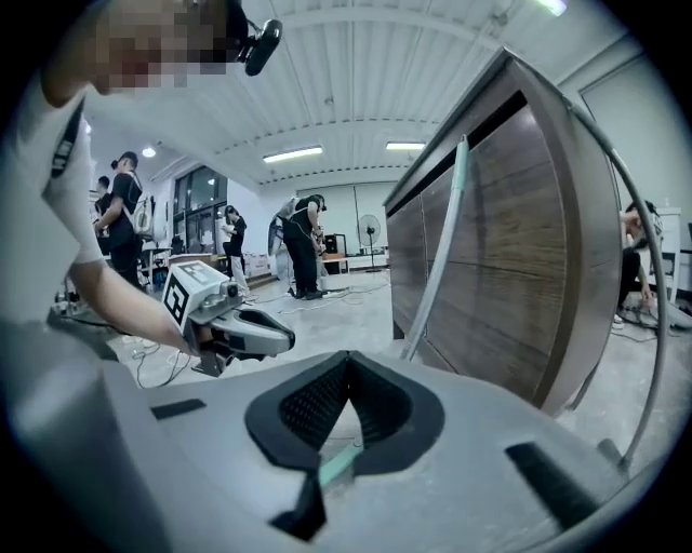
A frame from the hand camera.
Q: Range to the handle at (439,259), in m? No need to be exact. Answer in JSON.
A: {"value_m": 0.22}
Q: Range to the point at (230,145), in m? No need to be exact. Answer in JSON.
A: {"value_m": 2.37}
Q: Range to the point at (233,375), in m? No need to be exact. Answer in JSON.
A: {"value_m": 0.62}
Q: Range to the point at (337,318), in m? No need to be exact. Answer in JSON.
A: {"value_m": 1.32}
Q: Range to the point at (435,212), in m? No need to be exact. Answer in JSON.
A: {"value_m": 0.38}
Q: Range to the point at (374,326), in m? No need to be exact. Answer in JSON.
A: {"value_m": 1.09}
